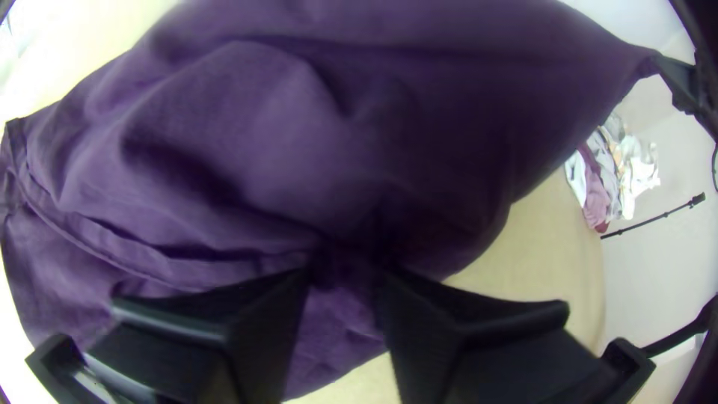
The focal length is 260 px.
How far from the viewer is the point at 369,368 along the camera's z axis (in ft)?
0.447
